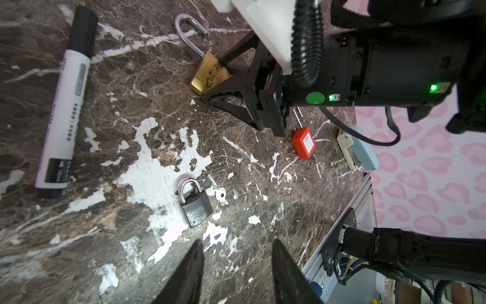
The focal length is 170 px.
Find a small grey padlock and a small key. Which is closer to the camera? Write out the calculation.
Small grey padlock: pixel (196, 205), depth ~ 19.5 cm
Small key: pixel (220, 190), depth ~ 23.0 cm
Comparison: 19.5 < 23.0
Answer: small grey padlock
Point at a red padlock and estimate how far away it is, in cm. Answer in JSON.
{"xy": [302, 140], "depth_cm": 32.2}
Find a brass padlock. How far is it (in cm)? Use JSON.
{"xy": [211, 74], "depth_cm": 20.6}
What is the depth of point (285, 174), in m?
0.319
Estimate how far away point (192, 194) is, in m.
0.206
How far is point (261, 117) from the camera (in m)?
0.162
